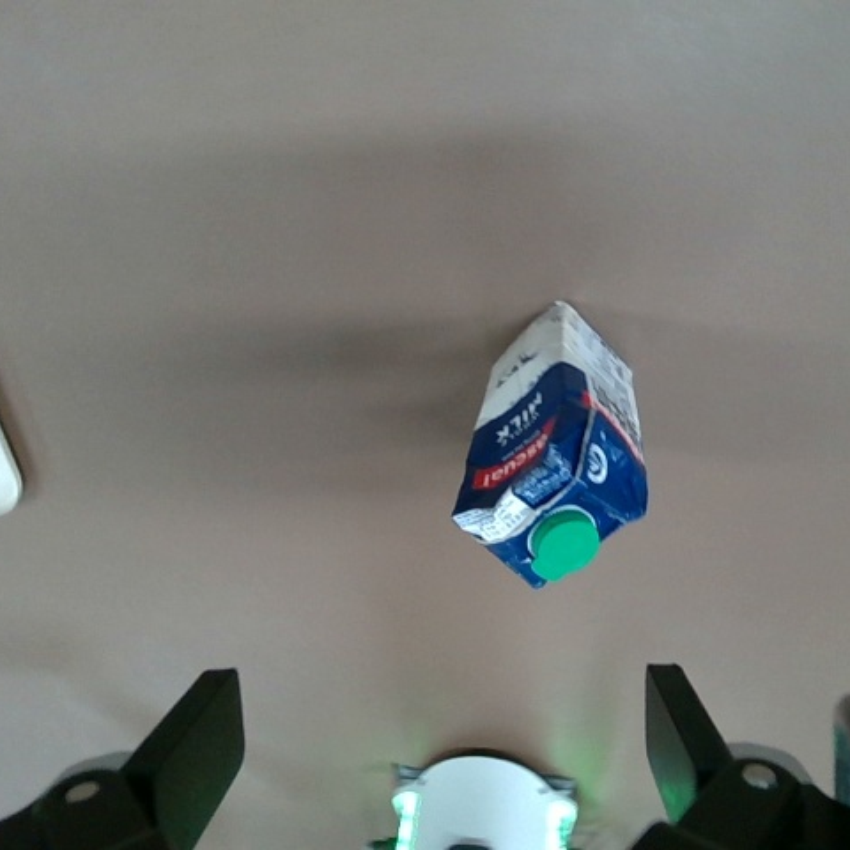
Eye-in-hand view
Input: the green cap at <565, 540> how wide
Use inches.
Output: 1.2 in
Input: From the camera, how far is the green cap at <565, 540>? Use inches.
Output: 12.6 in
